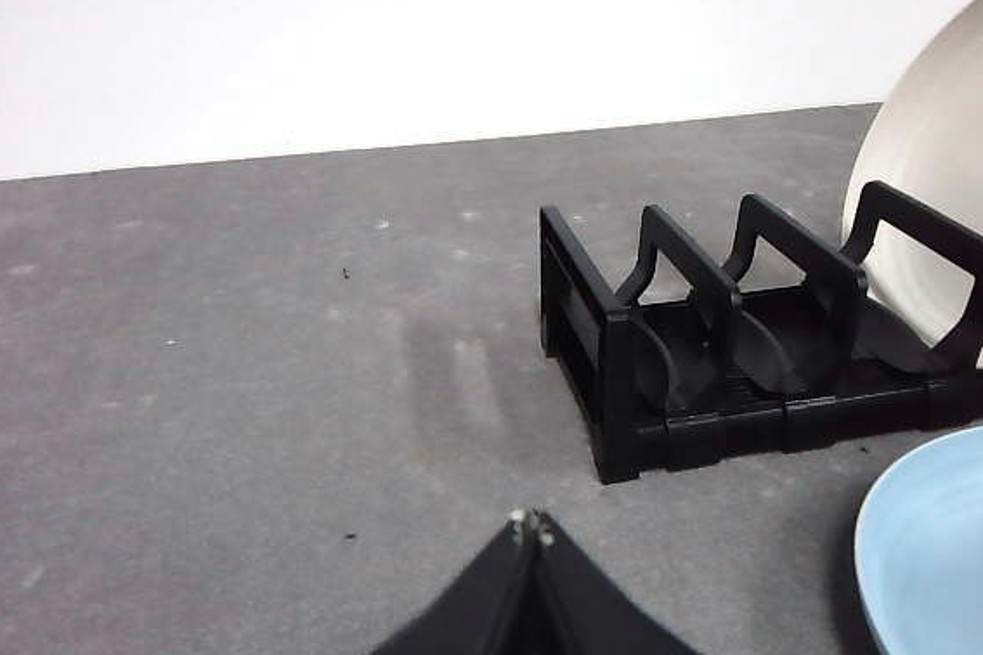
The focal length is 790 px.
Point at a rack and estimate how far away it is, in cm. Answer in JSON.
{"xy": [704, 378], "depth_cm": 32.7}
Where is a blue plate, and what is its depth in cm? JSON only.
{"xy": [963, 544], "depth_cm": 28.7}
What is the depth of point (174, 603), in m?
0.28
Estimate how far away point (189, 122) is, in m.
0.71
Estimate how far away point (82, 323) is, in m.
0.46
